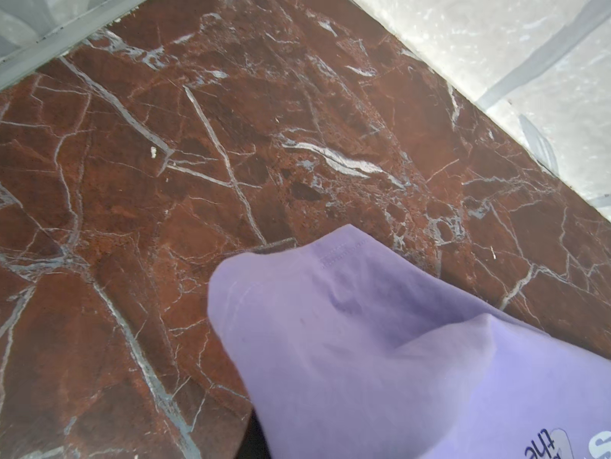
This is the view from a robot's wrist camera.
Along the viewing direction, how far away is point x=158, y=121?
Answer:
roughly 19.3 centimeters
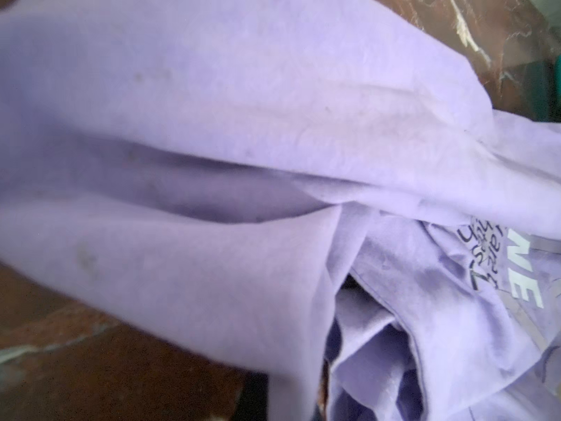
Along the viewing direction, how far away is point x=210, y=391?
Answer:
roughly 8.7 centimeters
